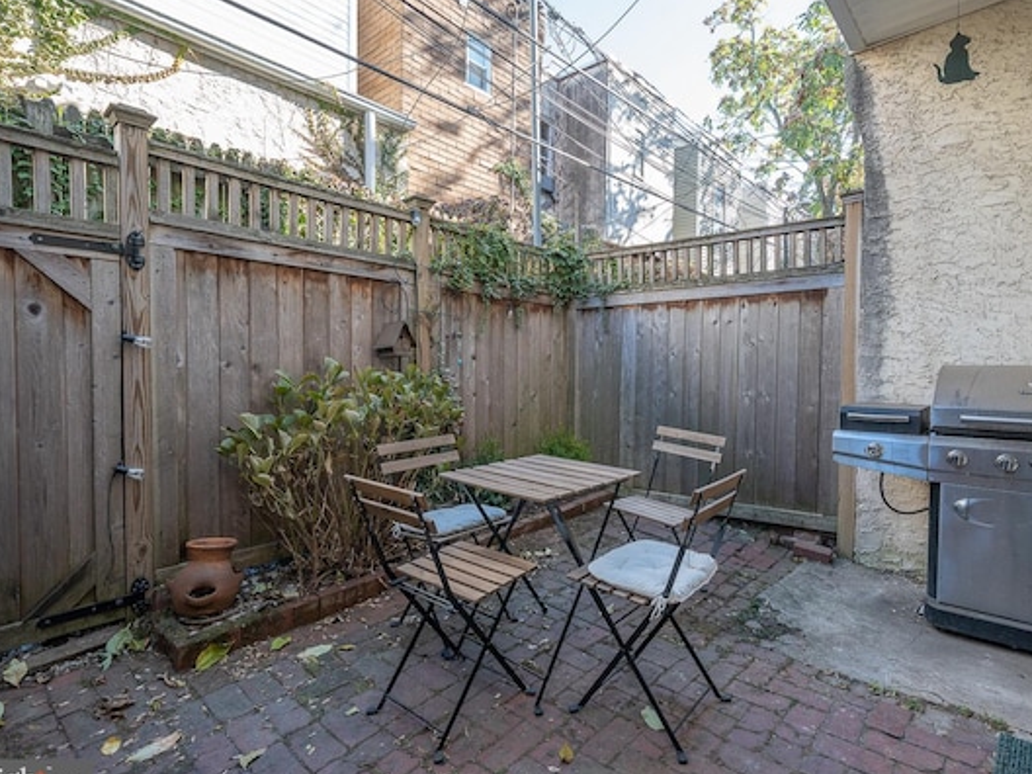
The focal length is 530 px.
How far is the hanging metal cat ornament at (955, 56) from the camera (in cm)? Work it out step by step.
Edges: (956, 32), (956, 84)
Physical size ≈ 28.8 cm
Size in pixels = 84 − 32 = 52 px
Depth = focal length × physical size ÷ size in pixels = 530 × 28.8 ÷ 52 = 293.5 cm
